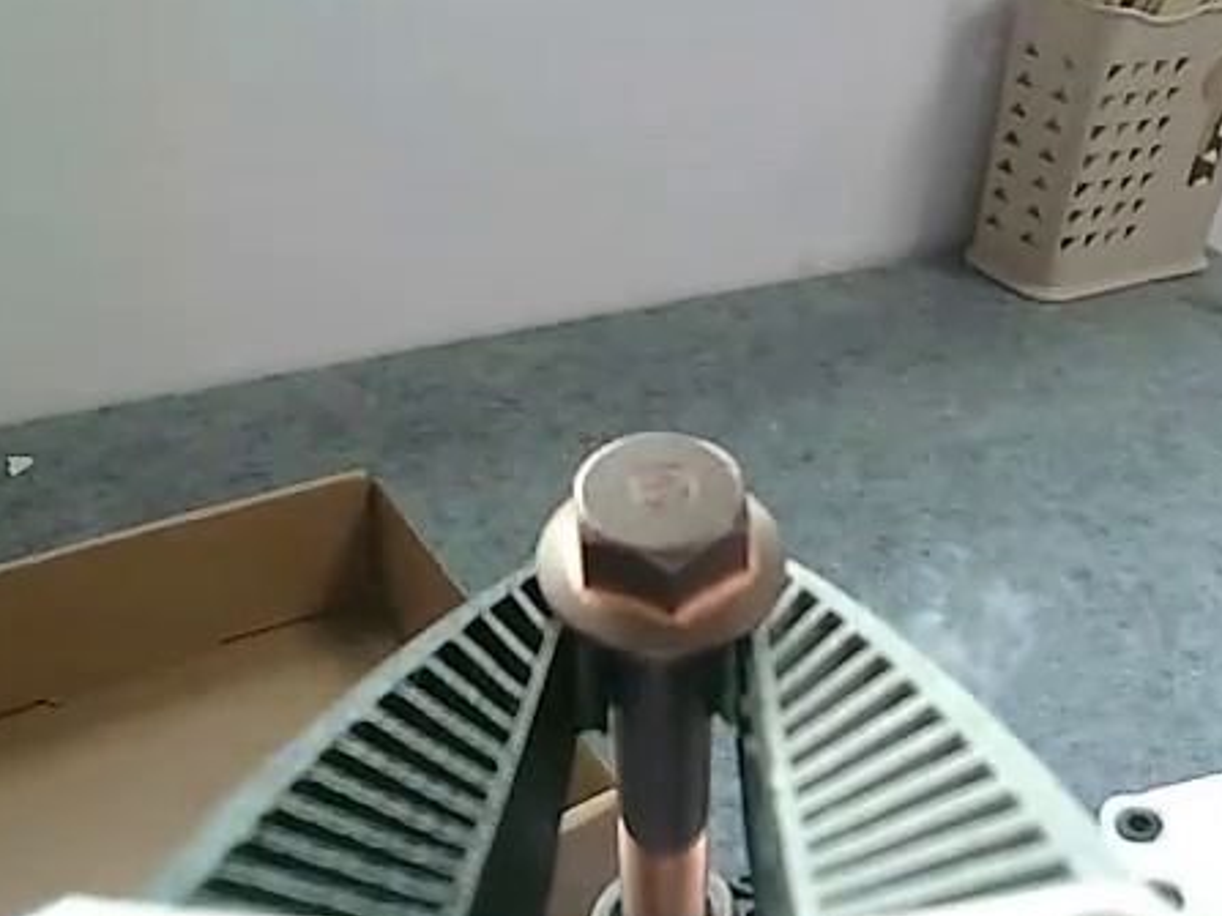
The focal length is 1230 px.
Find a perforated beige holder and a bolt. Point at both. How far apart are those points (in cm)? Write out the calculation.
Perforated beige holder: pixel (1124, 102), depth ≈ 64.6 cm
Bolt: pixel (657, 499), depth ≈ 11.2 cm
Offset across the image ≈ 28.7 cm
Depth offset = 64.6 − 11.2 = 53.4 cm
Distance = √(offset across the image² + depth offset²) = √(28.7² + 53.4²) = 60.6 cm
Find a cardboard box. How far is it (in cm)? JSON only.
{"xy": [25, 728], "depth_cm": 34.9}
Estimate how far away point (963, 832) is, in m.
0.088
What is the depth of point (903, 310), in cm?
65.6
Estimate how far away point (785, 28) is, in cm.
58.4
